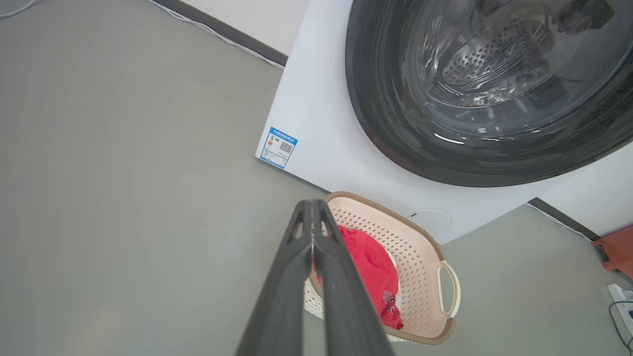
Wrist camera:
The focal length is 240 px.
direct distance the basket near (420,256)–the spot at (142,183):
0.66 m
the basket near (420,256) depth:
0.57 m
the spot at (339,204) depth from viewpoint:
0.55 m
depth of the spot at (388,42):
0.39 m
